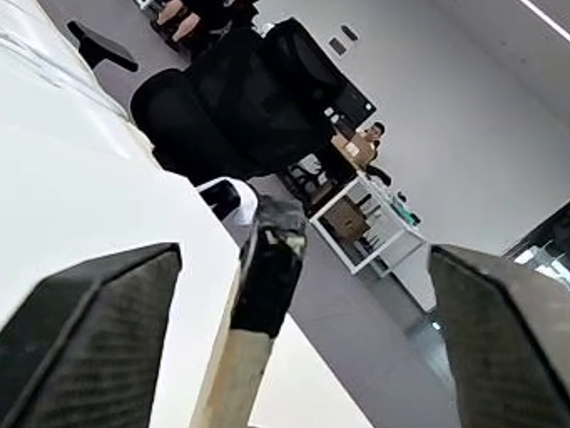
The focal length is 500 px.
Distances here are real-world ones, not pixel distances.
Going straight from the spot at pixel column 283, row 261 to the spot at pixel column 236, row 398 covers 3.5 centimeters.
Going straight from the spot at pixel column 251, row 330 to the spot at pixel column 34, row 2 covers 84.3 centimeters.
Going straight from the spot at pixel column 144, row 151 to the spot at pixel column 32, row 42 covers 19.3 centimeters.
Of the spot at pixel column 87, row 380 and the spot at pixel column 144, row 151, the lower depth value goes to the spot at pixel column 87, row 380.
The spot at pixel column 283, row 261 lies at roughly 10.5 centimeters from the camera.
The camera sees the spot at pixel column 32, row 42 at a depth of 66.3 centimeters.
The spot at pixel column 251, row 330 lies at roughly 10.9 centimeters from the camera.
The distance between the camera and the spot at pixel column 34, row 2 comes out to 78.3 centimeters.
